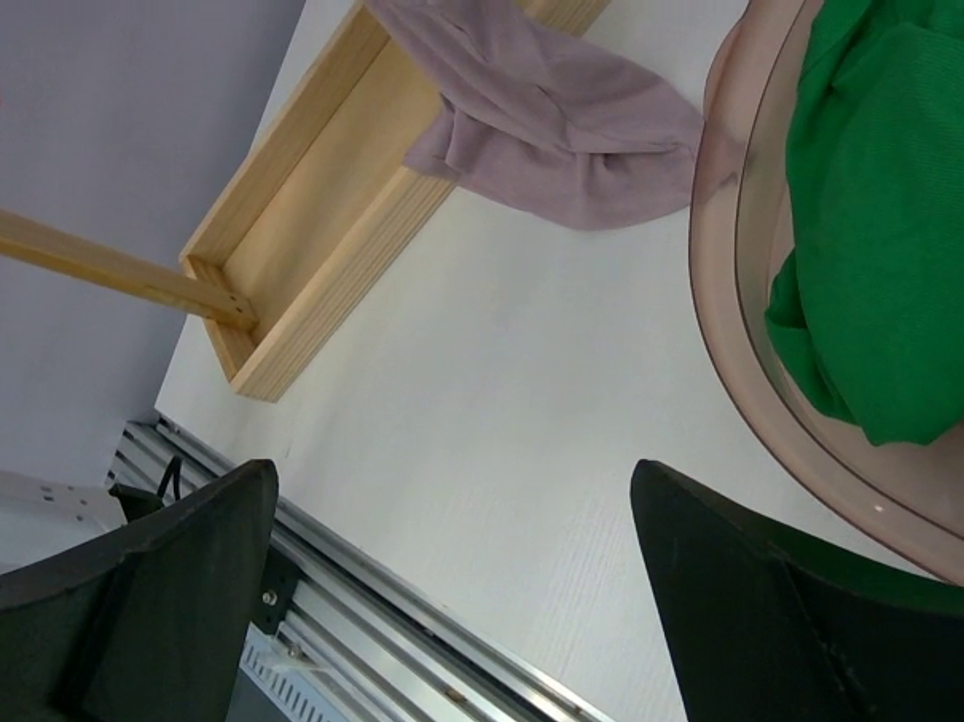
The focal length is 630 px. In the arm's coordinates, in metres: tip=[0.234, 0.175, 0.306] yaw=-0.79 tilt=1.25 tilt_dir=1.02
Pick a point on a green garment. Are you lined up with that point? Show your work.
Green garment: pixel (866, 303)
Going straight down, the gripper lands at: (740, 540)
Offset right in the picture: about 0.089 m
Offset up in the picture: about 0.100 m
Picture right, in the arm's axes = (cos(yaw), sin(yaw)) = (cos(-0.79), sin(-0.79)) = (0.704, -0.710)
Picture up, in the arm's axes = (-sin(yaw), cos(yaw)) = (0.710, 0.704)
Move = offset right * picture right + offset up * picture up = 0.089 * (0.704, -0.710) + 0.100 * (0.710, 0.704) = (0.134, 0.007) m
New position = tip + move = (0.234, 0.175) + (0.134, 0.007) = (0.368, 0.182) m
Length of the move = sqrt(0.134^2 + 0.007^2) = 0.134 m
Lined up (within 0.02 m)? 0.134 >= 0.02, so no
